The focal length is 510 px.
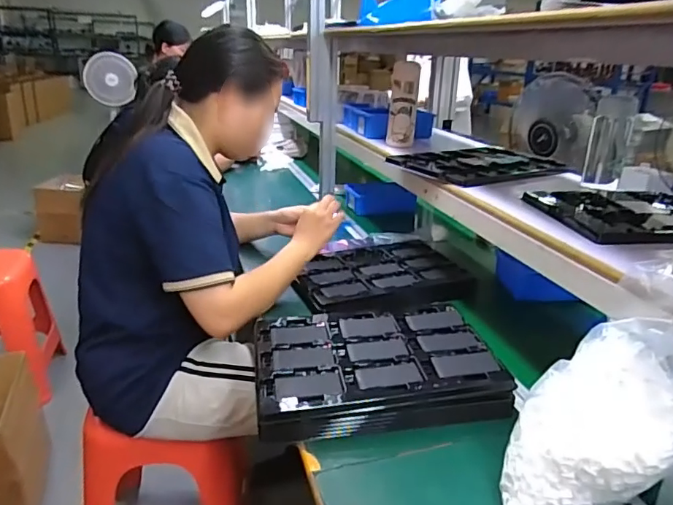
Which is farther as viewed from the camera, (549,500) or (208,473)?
(208,473)

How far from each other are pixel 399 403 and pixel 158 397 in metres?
0.507

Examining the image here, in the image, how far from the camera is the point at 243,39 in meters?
0.937

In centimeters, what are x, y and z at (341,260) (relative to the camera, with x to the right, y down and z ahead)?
(1.0, 1.7, 105.9)

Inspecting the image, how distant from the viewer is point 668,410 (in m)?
0.465

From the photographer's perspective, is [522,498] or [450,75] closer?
[522,498]

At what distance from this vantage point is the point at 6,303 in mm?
1595

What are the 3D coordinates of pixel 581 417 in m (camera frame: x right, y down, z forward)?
(0.233, 0.157, 0.485)

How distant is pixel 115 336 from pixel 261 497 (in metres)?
0.797

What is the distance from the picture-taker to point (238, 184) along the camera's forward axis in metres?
1.994

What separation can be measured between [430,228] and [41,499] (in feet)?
4.304

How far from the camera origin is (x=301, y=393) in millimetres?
652

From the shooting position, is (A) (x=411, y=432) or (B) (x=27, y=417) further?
(B) (x=27, y=417)

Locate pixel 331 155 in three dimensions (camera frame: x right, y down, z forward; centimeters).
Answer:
(-1.6, -28.2, 147.5)

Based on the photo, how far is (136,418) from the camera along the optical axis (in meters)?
0.944

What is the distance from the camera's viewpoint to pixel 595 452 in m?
0.464

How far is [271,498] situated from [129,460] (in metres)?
0.554

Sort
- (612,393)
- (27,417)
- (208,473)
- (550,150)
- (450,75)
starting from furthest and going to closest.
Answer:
(550,150) > (450,75) > (27,417) > (208,473) > (612,393)

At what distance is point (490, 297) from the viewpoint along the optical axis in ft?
3.532

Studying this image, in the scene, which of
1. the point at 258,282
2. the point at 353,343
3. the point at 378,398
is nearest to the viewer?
the point at 378,398

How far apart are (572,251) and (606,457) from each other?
0.253 meters

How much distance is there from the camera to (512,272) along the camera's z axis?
1012mm

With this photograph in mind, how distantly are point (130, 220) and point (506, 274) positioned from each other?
0.716 meters
